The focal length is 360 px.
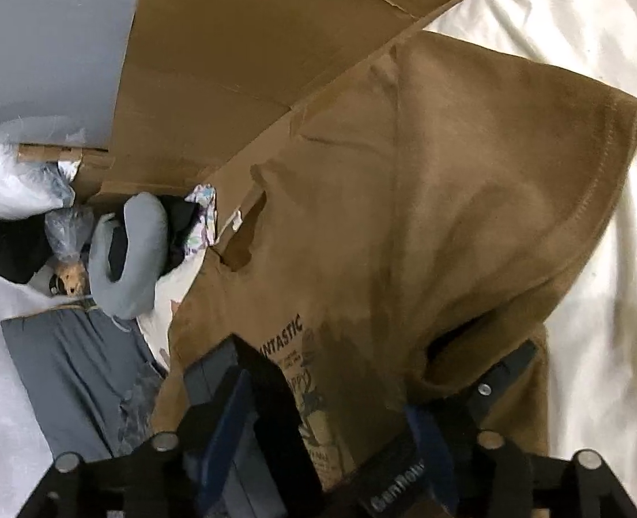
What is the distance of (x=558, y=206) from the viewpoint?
0.134 m

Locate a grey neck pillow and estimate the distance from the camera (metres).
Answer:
(135, 246), 0.602 metres

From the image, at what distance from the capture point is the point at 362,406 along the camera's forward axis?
0.809ft

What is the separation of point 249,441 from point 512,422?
0.125m

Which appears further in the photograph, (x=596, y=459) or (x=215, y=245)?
(x=215, y=245)

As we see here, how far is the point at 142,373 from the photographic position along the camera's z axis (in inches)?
26.86

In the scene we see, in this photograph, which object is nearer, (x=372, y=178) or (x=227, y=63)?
(x=372, y=178)

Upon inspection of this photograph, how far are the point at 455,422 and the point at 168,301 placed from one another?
1.931ft

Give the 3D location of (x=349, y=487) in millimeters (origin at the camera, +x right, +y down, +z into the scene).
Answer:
(10, 79, 105)

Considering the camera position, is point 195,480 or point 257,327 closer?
point 195,480

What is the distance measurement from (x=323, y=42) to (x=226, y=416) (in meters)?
0.324

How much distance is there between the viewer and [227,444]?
0.085 m

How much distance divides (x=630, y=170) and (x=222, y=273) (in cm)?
45.4

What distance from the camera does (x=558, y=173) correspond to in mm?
136

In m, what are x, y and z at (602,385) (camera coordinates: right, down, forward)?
(0.130, 0.057, 0.118)

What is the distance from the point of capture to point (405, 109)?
0.206 m

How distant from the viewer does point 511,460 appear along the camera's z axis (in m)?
0.063

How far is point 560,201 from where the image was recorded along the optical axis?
133mm
